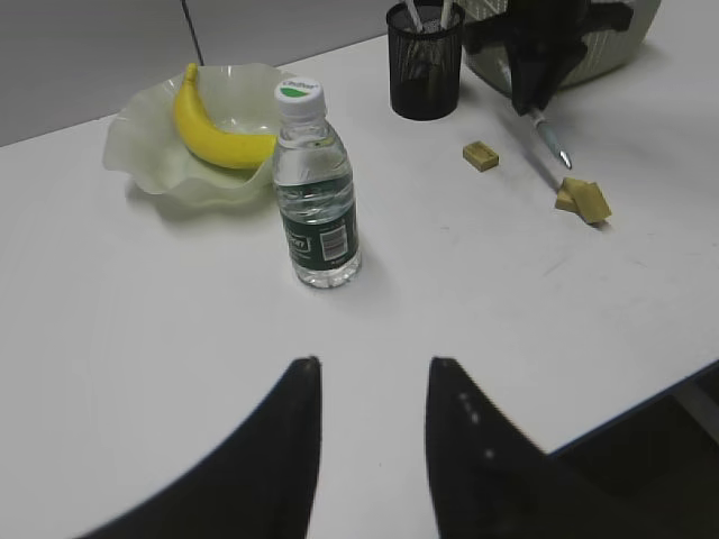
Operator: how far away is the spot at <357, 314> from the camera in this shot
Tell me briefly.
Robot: 0.434m.
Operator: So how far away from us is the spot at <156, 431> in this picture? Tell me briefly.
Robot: The spot at <156, 431> sits about 0.379m away.
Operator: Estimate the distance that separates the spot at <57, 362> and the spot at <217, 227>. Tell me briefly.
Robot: My estimate is 0.171m.
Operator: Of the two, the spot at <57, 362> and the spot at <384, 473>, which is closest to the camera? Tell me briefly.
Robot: That would be the spot at <384, 473>.
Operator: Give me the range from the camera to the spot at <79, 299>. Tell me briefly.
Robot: Around 0.467m.
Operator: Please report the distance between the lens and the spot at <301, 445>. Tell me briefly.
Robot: The camera is 0.093m from the spot at <301, 445>.
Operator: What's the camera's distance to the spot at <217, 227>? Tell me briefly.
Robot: The camera is 0.516m from the spot at <217, 227>.
